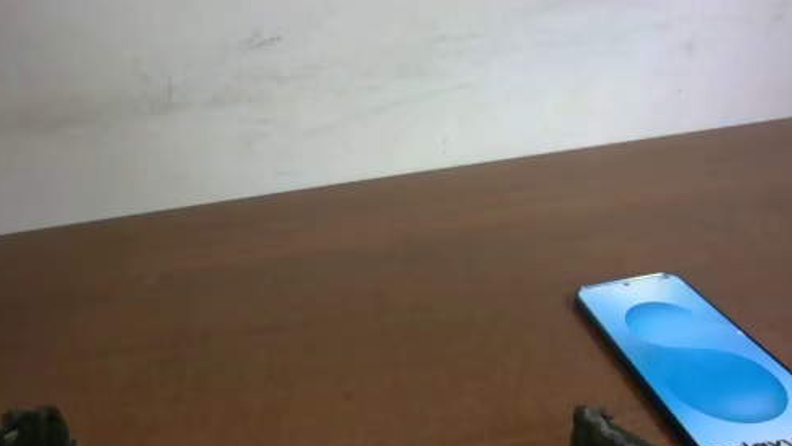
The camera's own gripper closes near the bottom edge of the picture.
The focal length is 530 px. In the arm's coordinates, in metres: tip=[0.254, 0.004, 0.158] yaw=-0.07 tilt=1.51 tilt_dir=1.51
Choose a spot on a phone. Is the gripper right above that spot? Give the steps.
Phone: at (762, 430)
Spot straight below the gripper: below the picture
Error right in the picture ≈ 0.193 m
Error up in the picture ≈ 0.117 m
Picture right, in the arm's axes = (cos(yaw), sin(yaw)) = (cos(-0.07), sin(-0.07)) = (0.998, -0.070)
Picture up, in the arm's axes = (-sin(yaw), cos(yaw)) = (0.070, 0.998)
Move = error right × picture right + error up × picture up = 0.193 × (0.998, -0.070) + 0.117 × (0.070, 0.998) = (0.201, 0.103) m
Target = tip + move = (0.254, 0.004) + (0.201, 0.103) = (0.455, 0.107) m
Length of the move = √(0.201² + 0.103²) = 0.226 m
Lined up (within 0.02 m)? 0.226 ≥ 0.02, so no
